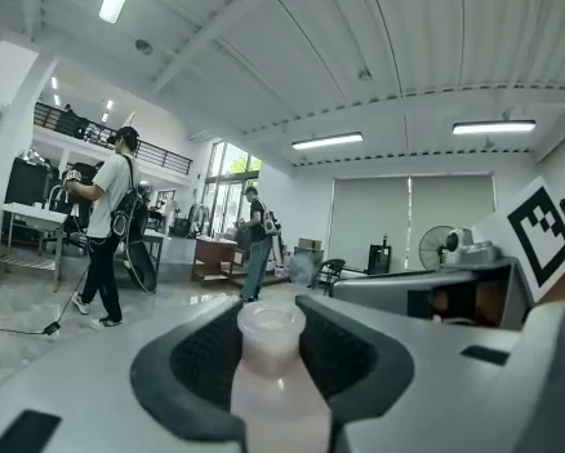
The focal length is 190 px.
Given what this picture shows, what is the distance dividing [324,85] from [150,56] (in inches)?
103.20

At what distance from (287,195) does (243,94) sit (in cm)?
350.6

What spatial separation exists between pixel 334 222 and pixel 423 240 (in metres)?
2.502

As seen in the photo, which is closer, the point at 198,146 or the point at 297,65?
the point at 297,65

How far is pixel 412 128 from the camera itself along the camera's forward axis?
2.967m

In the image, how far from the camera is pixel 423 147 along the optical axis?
3.515m

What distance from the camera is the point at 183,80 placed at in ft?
7.816

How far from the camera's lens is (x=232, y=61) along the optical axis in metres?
2.009

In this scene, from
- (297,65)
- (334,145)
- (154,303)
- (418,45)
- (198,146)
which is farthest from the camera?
(198,146)

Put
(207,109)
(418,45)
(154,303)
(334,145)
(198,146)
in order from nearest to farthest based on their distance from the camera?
(418,45) → (154,303) → (207,109) → (334,145) → (198,146)

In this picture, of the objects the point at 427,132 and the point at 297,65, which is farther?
the point at 427,132

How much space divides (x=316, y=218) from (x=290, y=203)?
96.1 cm

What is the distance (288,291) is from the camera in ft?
13.958

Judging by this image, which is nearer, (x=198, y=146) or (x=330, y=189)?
(x=330, y=189)

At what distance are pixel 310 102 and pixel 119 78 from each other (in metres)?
3.174

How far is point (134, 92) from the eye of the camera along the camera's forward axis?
222.1 centimetres

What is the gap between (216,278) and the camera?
377.3cm

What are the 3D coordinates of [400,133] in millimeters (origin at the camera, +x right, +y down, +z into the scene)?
(2319, -1734, 3208)

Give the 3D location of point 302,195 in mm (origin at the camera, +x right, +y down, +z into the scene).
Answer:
(594, -903, 5658)

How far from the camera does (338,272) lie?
4644 mm

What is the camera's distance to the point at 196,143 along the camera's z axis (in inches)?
268.01

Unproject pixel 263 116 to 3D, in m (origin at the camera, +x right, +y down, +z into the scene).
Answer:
(-0.347, -2.113, 3.374)

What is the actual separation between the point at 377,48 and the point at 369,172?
3.284 meters
